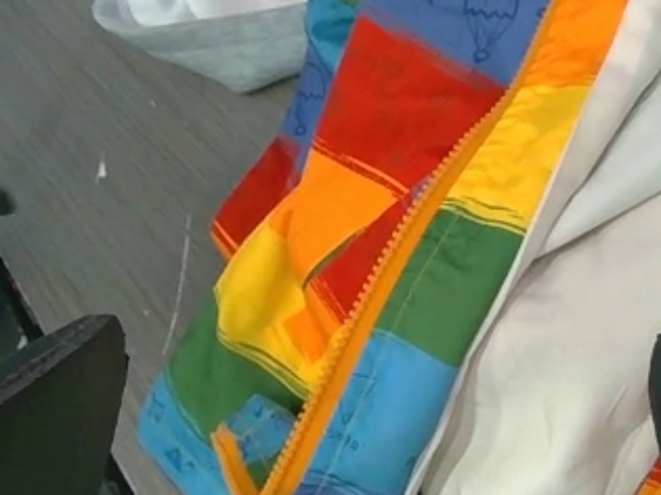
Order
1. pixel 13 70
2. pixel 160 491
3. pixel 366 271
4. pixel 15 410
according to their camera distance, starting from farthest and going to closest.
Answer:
1. pixel 13 70
2. pixel 160 491
3. pixel 366 271
4. pixel 15 410

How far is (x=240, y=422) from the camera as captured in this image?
0.409 meters

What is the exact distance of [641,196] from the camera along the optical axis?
28.0 cm

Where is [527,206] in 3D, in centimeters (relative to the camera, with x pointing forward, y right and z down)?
(29.5, 6.5, -1.4)

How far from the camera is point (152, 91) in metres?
0.576

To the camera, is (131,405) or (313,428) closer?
(313,428)

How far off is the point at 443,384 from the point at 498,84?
4.93 inches

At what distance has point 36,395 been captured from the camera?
4.67 inches

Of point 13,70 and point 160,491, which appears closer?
point 160,491

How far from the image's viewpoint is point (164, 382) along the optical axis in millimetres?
464

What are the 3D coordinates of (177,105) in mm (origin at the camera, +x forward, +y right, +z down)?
(558, -92, -86)

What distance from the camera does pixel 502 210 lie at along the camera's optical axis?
0.978 feet

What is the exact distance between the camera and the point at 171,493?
1.574 ft

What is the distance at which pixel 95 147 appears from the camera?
0.601 metres

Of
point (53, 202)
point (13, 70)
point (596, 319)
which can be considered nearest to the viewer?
point (596, 319)

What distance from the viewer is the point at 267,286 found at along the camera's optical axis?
41.3 centimetres

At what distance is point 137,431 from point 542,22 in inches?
11.48

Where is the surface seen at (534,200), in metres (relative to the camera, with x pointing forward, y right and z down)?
(0.294, 0.067, -0.016)

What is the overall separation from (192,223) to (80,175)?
0.400 ft

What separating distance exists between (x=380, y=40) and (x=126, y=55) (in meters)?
0.286

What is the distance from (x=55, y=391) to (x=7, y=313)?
514 mm

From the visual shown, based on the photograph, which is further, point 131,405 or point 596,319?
point 131,405
